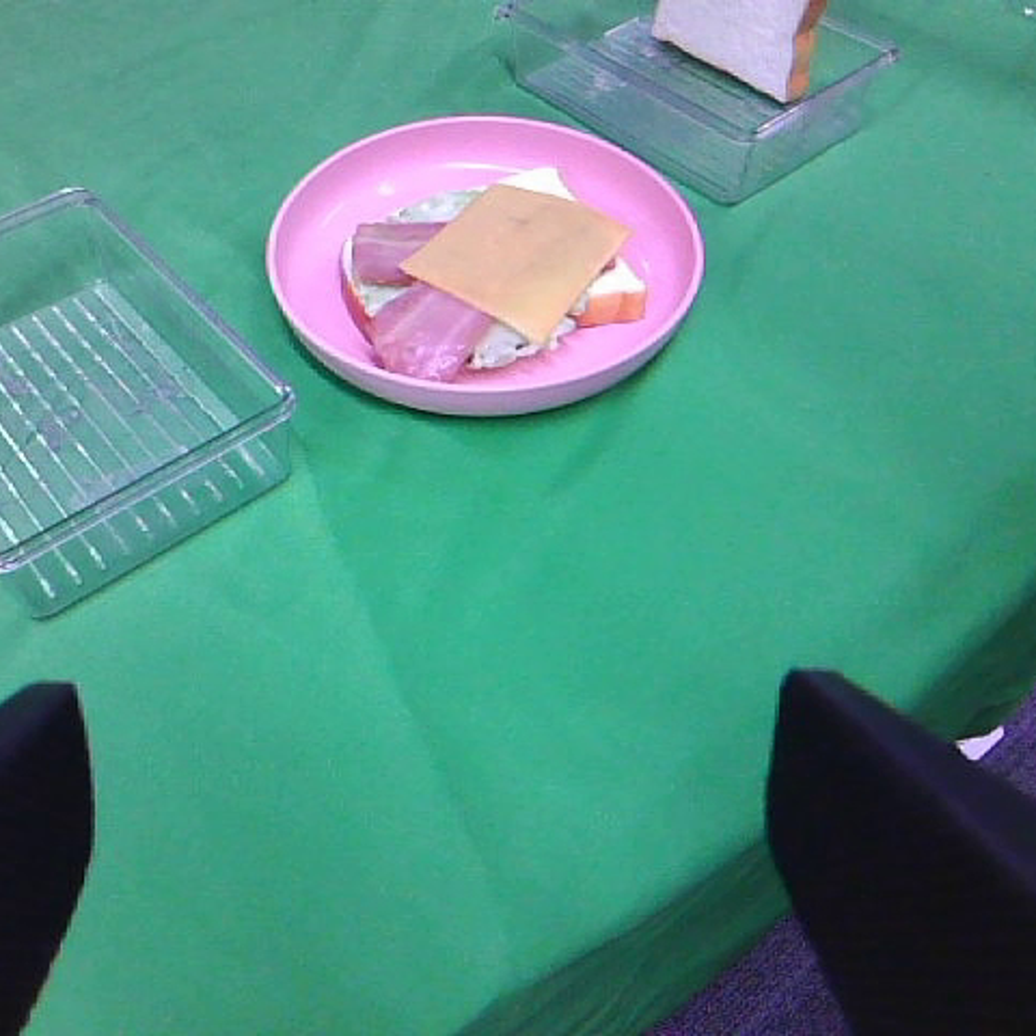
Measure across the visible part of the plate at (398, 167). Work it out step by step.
Actual span: about 20.7 cm
Edges: (268, 265), (702, 265)
Span in pixels = 702 - 268 = 434 px
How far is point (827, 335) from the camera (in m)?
0.516
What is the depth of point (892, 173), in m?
0.600
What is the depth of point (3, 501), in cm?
45.8
